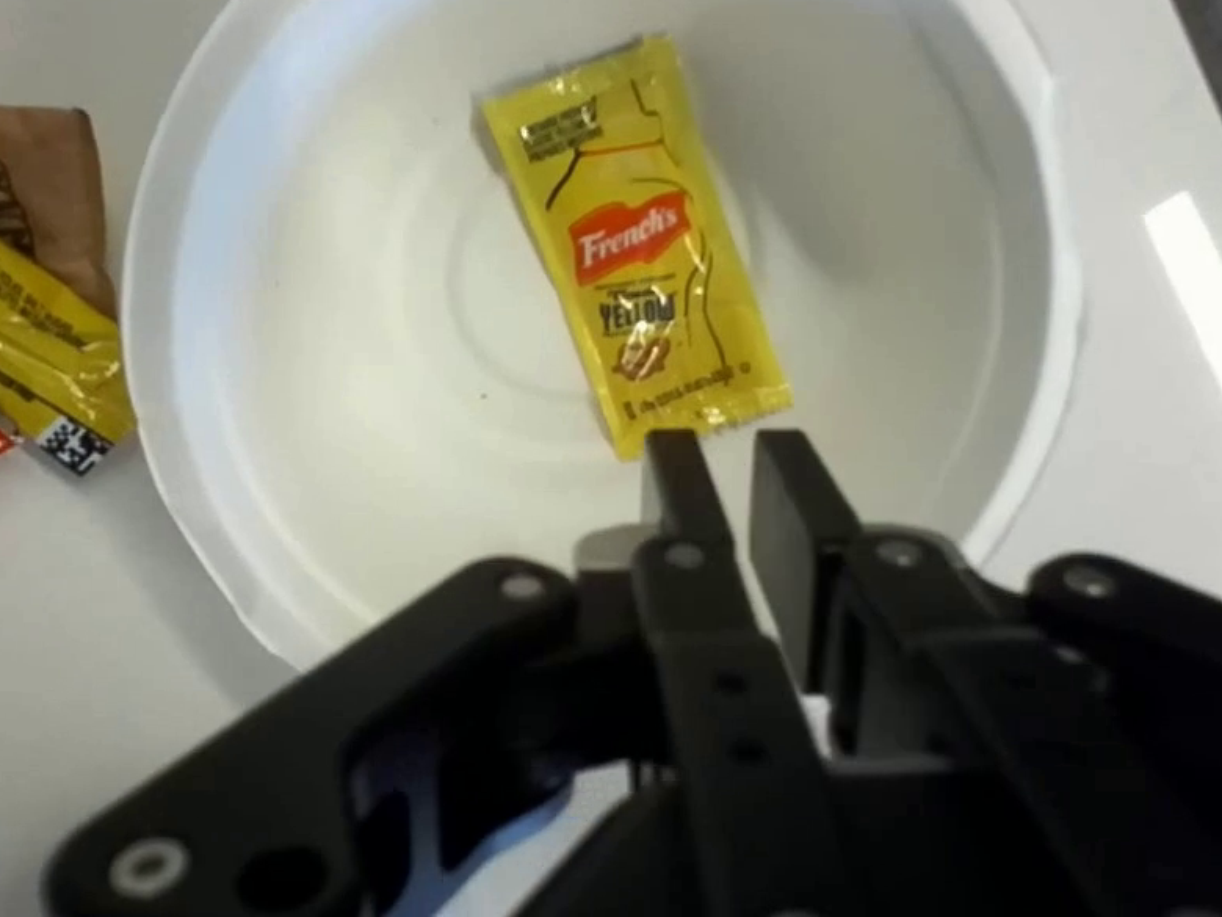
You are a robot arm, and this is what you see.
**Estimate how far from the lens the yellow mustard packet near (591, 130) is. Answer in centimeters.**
20.0 cm

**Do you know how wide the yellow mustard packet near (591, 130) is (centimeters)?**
3.3 cm

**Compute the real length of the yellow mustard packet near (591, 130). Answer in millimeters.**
70 mm

